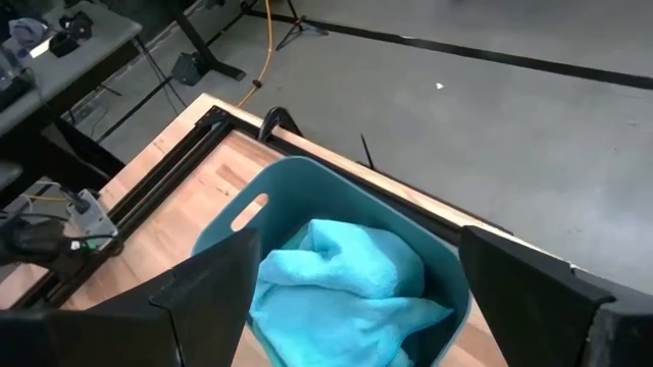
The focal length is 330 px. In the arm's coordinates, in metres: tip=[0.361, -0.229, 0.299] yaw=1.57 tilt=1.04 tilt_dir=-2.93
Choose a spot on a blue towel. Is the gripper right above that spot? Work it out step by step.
Blue towel: at (352, 269)
Spot straight below the gripper: below the image
Offset right in the image ≈ -0.055 m
Offset up in the image ≈ 0.070 m
Image right, in the arm's axes = (cos(yaw), sin(yaw)) = (cos(1.57), sin(1.57)) = (0.001, 1.000)
Image up, in the arm's axes = (-sin(yaw), cos(yaw)) = (-1.000, 0.001)
Move = offset right × image right + offset up × image up = -0.055 × (0.001, 1.000) + 0.070 × (-1.000, 0.001) = (-0.070, -0.055) m
Goal = tip + move = (0.361, -0.229) + (-0.070, -0.055) = (0.291, -0.284) m
Distance to move = √((-0.070)² + (-0.055)²) = 0.089 m
Lined up (within 0.02 m)? 0.089 ≥ 0.02, so no
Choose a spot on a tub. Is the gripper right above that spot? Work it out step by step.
Tub: at (275, 194)
Spot straight below the gripper: below the image
Offset right in the image ≈ -0.158 m
Offset up in the image ≈ 0.192 m
Image right, in the arm's axes = (cos(yaw), sin(yaw)) = (cos(1.57), sin(1.57)) = (0.001, 1.000)
Image up, in the arm's axes = (-sin(yaw), cos(yaw)) = (-1.000, 0.001)
Move = offset right × image right + offset up × image up = -0.158 × (0.001, 1.000) + 0.192 × (-1.000, 0.001) = (-0.192, -0.158) m
Goal = tip + move = (0.361, -0.229) + (-0.192, -0.158) = (0.169, -0.387) m
Distance to move = √((-0.192)² + (-0.158)²) = 0.249 m
Lined up (within 0.02 m)? 0.249 ≥ 0.02, so no
